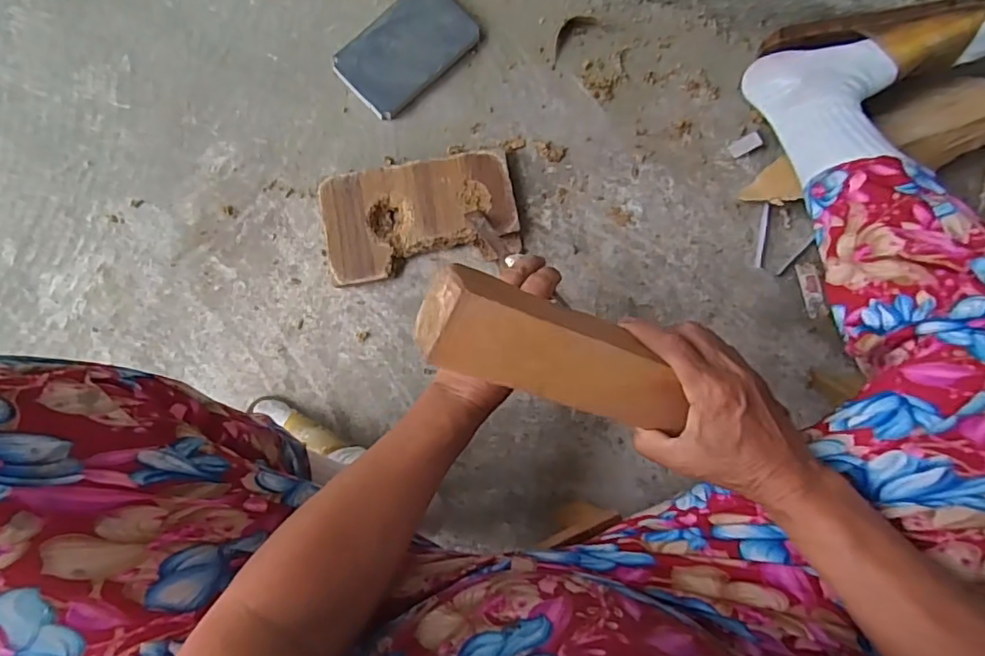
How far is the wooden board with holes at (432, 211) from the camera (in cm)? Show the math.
Endpoints: (323, 232), (515, 196)
Real size ≈ 22.7 cm
Size in the image = √((515 - 323)² + (232 - 196)²) = 195 px
Focal length ≈ 560 px
Depth = focal length × real size / size in the image = 560 × 22.7 / 195 = 65.2 cm
